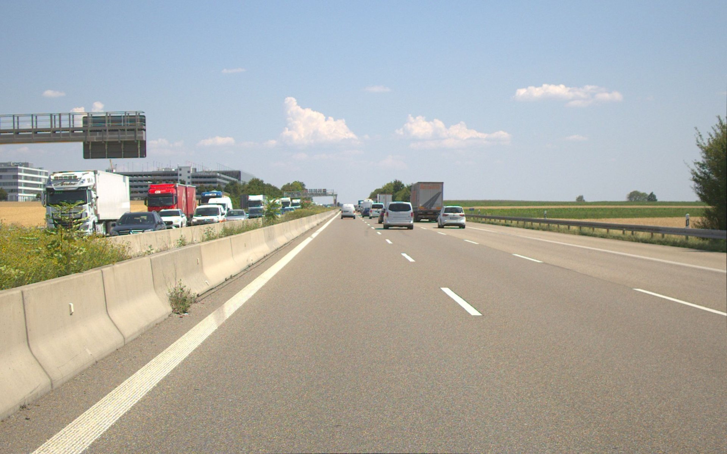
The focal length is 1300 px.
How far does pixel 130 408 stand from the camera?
9.71 m

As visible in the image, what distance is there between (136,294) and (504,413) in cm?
674

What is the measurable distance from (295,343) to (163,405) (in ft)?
14.7

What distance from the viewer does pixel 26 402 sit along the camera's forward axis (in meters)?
9.39

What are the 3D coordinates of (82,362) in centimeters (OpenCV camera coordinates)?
(-244, 122, 1136)

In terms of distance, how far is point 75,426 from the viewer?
348 inches

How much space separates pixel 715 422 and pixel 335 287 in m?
15.3

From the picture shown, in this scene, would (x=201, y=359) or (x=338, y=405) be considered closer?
(x=338, y=405)

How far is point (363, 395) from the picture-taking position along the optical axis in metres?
10.4

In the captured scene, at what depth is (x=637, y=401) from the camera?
33.7ft

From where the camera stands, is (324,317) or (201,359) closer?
(201,359)

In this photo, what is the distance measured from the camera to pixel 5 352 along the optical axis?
9497 millimetres

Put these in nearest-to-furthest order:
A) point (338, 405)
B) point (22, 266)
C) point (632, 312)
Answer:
point (338, 405) < point (22, 266) < point (632, 312)

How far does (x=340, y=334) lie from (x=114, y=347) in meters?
3.39

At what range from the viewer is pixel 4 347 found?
9538 millimetres

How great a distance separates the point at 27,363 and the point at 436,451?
11.8 feet

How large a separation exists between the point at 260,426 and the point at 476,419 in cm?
156

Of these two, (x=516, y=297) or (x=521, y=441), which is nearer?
(x=521, y=441)

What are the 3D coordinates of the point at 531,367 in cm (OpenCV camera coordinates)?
(162, 138, 1233)

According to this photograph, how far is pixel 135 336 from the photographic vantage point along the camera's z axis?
1403cm

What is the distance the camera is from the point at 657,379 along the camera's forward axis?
11625mm

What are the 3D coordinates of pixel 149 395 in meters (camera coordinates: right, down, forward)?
(-1.69, 1.38, 10.39)

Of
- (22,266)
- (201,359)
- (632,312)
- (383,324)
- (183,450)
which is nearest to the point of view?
(183,450)
